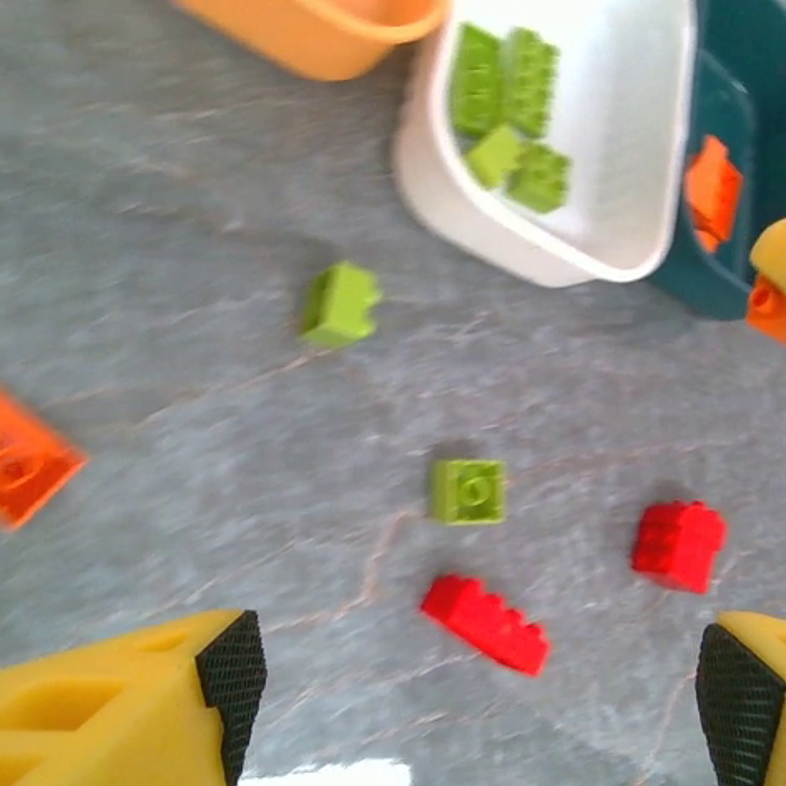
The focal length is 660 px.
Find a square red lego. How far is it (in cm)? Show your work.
Position in the image: (680, 544)
Edges: (636, 532), (719, 553)
Size in the image = √((719 − 636)² + (553 − 532)²) = 86 px
Physical size ≈ 5.4 cm
Distance = focal length × physical size ÷ size in the image = 660 × 5.4 ÷ 86 = 41.4 cm
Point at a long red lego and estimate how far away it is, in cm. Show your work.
Position in the image: (484, 623)
Edges: (432, 585), (546, 660)
Size in the image = √((546 − 432)² + (660 − 585)²) = 136 px
Physical size ≈ 7.0 cm
Distance = focal length × physical size ÷ size in the image = 660 × 7.0 ÷ 136 = 34.0 cm
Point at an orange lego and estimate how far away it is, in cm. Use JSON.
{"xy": [7, 449], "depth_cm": 22.6}
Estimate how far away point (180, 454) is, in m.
0.277
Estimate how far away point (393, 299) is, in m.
0.344
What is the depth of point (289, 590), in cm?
29.7
